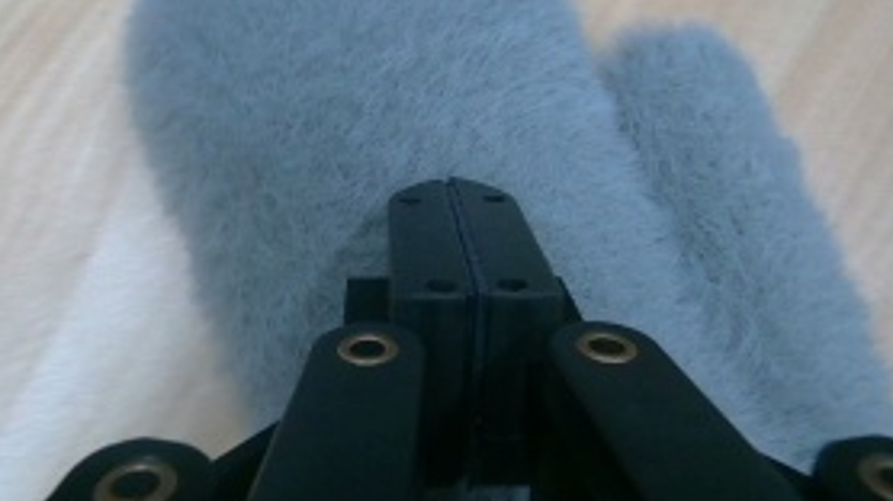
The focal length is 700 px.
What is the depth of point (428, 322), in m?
0.083
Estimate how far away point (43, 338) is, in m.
0.124
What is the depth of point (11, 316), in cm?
12.5
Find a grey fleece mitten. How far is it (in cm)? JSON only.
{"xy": [361, 62], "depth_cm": 13.6}
